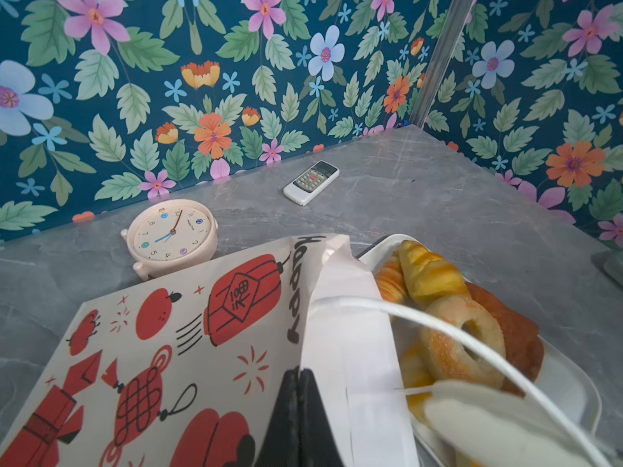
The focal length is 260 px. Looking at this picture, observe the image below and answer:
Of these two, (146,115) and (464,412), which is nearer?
(464,412)

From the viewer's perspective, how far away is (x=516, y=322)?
32.8cm

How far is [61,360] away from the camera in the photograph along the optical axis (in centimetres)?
23.2

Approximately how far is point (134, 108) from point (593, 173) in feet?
2.778

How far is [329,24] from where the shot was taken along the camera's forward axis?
49.3 centimetres

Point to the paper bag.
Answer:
(184, 343)

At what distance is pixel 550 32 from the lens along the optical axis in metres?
0.522

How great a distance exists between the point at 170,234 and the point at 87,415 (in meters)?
0.247

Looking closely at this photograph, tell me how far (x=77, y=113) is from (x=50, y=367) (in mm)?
324

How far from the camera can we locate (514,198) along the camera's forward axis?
0.575 meters

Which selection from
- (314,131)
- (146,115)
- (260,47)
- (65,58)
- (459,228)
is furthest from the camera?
(314,131)

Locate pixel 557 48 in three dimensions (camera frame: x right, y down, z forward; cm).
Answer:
(46.8, -32.9, 52.1)

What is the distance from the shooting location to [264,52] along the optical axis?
45.7cm

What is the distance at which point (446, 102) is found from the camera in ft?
2.376

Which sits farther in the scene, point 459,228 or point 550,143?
point 550,143

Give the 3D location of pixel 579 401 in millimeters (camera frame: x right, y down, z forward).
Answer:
(319, 187, 322)

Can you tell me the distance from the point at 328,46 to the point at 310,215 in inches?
12.49

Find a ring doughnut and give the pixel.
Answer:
(447, 358)

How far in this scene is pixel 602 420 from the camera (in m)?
0.314
